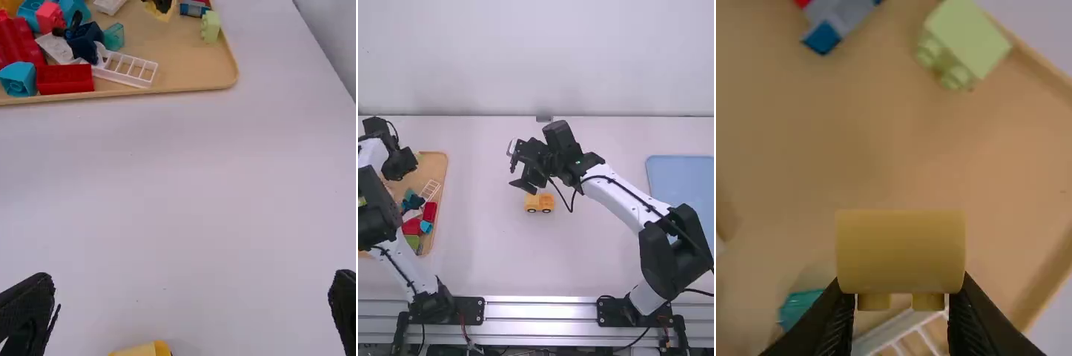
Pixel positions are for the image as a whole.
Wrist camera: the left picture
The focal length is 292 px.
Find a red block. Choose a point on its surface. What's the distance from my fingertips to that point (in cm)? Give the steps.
Where the fingertips would meet: pixel (194, 288), depth ≈ 9.5 cm
Red block: pixel (66, 79), depth ≈ 34.9 cm
Ahead = object depth - fingertip depth = 34.9 - 9.5 = 25.4 cm
Right of the fingertips ≈ -15.3 cm
Down from the fingertips ≈ -15.8 cm
Straight-line distance = sqrt(ahead^2 + right^2 + down^2) = sqrt(25.4^2 + (-15.3)^2 + (-15.8)^2) = 33.6 cm
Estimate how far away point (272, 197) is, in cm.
34.7
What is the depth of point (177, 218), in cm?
31.7
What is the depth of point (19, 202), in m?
0.30
